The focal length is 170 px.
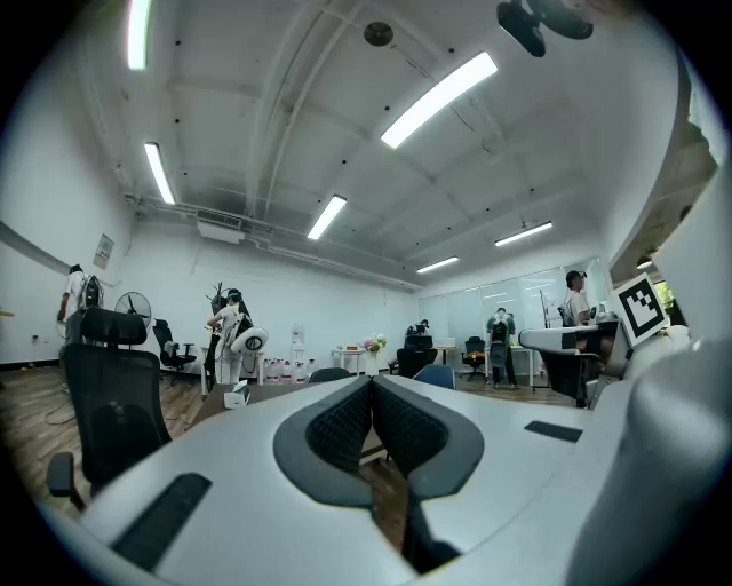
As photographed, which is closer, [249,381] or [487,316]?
[249,381]

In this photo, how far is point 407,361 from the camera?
6.308 ft

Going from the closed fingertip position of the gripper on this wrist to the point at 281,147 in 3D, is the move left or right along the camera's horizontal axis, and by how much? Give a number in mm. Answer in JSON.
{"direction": "left", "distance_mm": 1145}

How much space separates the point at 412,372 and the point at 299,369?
2090 millimetres

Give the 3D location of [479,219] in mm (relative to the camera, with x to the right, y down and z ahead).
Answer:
(2674, -1744, 3532)

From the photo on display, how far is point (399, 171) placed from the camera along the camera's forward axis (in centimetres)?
254.6

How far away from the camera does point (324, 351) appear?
3.725m

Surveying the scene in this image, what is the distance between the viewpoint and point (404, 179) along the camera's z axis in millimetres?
2713

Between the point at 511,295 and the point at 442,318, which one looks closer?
the point at 511,295

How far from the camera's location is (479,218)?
3.527m

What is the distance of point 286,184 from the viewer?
103.15 inches

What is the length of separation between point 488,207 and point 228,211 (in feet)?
18.554

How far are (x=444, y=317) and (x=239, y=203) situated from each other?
5.945 metres

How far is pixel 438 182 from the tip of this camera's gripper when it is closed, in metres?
3.589

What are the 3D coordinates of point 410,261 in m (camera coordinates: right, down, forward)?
(1.438, -1.041, 5.714)

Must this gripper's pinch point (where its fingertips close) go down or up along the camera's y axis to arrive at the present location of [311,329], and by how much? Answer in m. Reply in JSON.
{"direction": "down", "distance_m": 0.768}

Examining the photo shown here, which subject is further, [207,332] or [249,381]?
[249,381]

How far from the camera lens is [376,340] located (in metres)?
1.090

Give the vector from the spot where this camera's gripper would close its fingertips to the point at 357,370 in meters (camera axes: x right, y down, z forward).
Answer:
(-0.252, 1.849, 3.894)

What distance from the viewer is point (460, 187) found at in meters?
2.792

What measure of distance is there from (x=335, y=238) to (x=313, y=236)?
1.621m

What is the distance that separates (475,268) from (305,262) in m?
4.727

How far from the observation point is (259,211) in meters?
3.037

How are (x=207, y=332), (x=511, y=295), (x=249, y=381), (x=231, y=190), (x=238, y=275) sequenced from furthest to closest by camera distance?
(x=511, y=295)
(x=238, y=275)
(x=249, y=381)
(x=207, y=332)
(x=231, y=190)

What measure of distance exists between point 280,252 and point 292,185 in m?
1.345

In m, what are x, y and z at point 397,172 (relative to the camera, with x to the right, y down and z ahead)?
(0.508, -2.037, 2.575)

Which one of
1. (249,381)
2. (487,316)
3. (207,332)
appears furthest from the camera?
(487,316)
